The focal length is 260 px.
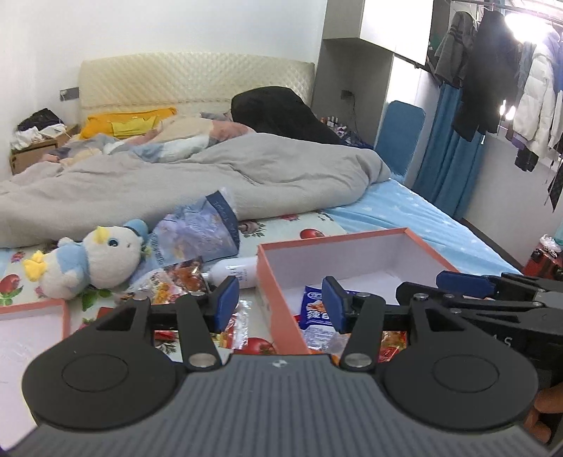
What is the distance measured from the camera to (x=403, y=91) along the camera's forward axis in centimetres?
181.3

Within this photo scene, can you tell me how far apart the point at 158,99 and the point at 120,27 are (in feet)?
2.330

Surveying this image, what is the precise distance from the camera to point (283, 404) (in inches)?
1.79

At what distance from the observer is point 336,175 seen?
2.788ft

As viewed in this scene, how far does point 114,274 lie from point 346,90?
2.294 metres

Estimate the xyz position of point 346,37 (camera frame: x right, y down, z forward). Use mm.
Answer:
(481, -1340, 1539)

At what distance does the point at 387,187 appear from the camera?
1.073m

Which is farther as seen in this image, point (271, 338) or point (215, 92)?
point (215, 92)

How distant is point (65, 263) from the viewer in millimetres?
345

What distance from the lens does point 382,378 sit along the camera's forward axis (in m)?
0.052

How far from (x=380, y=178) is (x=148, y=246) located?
935 mm

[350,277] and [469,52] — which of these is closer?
[350,277]

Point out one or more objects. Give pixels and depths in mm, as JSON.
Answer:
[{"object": "white-and-blue plush duck", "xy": [91, 262], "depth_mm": 374}, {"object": "crumpled bluish bag", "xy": [197, 233], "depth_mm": 496}, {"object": "white plastic bottle", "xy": [234, 269], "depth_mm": 463}, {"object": "fruit-printed sheet", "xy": [310, 224], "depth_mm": 719}, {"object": "grey quilt", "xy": [197, 179], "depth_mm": 744}]

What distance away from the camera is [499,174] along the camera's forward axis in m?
1.700

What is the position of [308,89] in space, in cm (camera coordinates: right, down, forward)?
(23.1, -108.9, 198.7)

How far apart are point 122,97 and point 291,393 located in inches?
78.92

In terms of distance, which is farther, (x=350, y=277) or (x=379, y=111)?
(x=379, y=111)

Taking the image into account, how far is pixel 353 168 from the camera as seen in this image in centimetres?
89.4
